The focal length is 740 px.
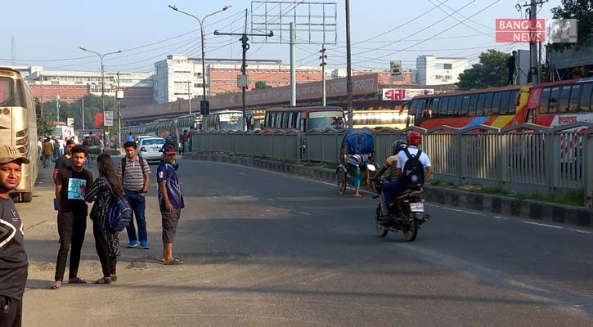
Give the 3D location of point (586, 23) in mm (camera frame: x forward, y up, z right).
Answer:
(37406, 7098, 14651)

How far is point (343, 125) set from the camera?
39156mm

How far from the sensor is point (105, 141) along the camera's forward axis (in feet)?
216

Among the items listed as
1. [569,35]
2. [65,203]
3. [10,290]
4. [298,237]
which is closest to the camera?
[10,290]

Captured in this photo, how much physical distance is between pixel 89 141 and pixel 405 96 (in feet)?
105

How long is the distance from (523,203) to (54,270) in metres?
9.32

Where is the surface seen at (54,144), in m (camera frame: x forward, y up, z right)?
(41.28, 1.07, -13.52)

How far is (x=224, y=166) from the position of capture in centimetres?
3581

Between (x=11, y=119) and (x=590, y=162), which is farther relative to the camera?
(x=11, y=119)

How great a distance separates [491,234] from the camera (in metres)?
12.0

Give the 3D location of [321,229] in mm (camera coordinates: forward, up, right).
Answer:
(13117, -1168, 435)

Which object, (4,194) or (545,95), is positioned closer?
(4,194)

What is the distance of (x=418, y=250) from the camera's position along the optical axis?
415 inches

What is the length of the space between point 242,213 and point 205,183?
8.87m

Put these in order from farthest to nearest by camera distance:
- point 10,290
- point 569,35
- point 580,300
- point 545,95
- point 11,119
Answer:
point 569,35 > point 545,95 > point 11,119 > point 580,300 > point 10,290

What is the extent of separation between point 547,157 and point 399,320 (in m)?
9.71

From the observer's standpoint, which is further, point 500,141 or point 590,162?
point 500,141

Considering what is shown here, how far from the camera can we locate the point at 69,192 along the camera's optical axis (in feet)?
28.0

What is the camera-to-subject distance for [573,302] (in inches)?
278

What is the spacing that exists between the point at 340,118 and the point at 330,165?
12.6 metres

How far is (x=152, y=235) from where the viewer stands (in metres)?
13.0

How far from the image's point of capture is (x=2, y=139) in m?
16.5

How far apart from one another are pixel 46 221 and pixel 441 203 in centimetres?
911
